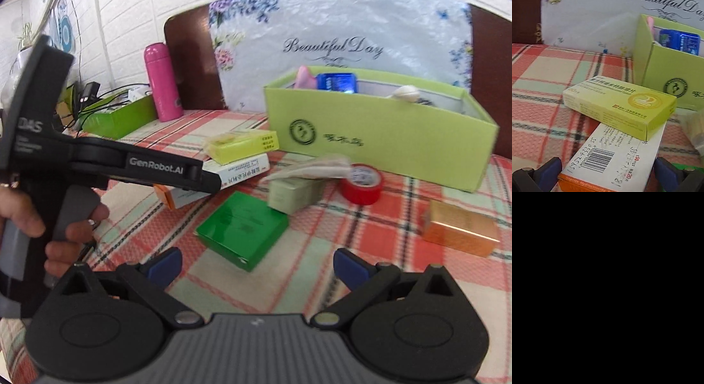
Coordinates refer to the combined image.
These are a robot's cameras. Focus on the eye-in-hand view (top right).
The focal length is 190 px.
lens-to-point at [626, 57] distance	0.381 m
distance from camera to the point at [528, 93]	0.245 m
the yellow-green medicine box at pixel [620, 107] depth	0.178 m
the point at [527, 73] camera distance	0.282 m
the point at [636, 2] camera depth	0.327 m
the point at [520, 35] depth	0.375 m
